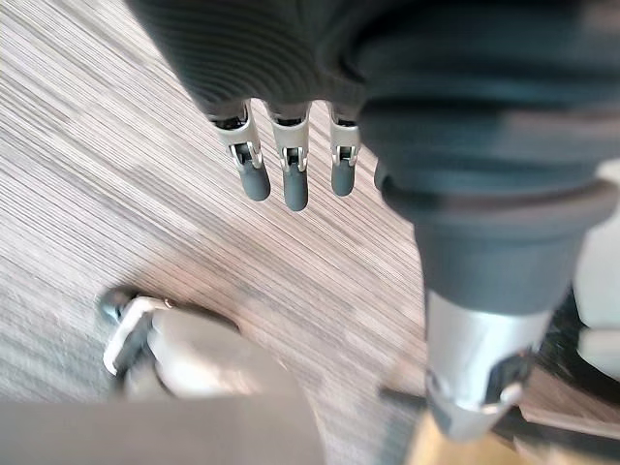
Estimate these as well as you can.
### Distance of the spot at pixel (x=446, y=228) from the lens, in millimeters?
About 52mm.

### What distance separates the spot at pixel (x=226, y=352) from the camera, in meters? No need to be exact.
About 0.28m.

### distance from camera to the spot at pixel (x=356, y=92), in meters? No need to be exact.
About 0.06m.

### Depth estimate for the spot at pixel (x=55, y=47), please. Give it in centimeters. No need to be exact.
About 42cm.

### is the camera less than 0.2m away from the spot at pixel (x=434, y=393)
Yes.

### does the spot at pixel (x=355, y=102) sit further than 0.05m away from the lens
Yes.

